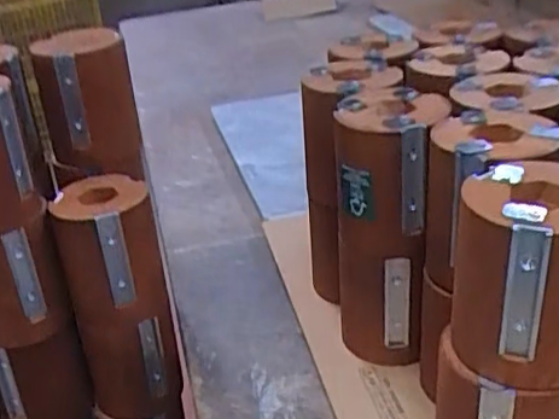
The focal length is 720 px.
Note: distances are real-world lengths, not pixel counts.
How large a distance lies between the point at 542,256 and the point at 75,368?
39.0cm

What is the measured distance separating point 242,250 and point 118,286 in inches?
9.44

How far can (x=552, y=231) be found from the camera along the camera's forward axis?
364mm

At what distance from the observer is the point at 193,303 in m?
0.71

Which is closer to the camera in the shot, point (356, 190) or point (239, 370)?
point (356, 190)

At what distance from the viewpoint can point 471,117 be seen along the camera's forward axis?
0.50 m

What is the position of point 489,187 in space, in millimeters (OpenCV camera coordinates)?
(115, -12, 406)

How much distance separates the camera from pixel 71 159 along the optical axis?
617mm

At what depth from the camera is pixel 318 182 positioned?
577mm

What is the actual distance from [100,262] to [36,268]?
0.05m

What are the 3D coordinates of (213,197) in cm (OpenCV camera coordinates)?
(-8.4, -1.5, 90.3)

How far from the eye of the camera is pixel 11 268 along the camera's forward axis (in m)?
0.53

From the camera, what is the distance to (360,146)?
0.52m

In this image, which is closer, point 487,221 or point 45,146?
point 487,221

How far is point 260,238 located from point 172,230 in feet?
0.36

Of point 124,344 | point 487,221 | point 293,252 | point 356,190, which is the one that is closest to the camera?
point 487,221

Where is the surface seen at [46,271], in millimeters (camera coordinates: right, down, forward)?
(-182, 48, 549)

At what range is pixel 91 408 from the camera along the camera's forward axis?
619 millimetres

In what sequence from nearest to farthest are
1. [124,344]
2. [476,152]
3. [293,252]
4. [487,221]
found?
[487,221] < [476,152] < [124,344] < [293,252]

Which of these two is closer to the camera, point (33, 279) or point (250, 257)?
point (33, 279)

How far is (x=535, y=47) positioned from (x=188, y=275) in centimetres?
39.3

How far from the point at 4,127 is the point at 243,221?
1.317 ft

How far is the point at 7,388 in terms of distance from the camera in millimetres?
583
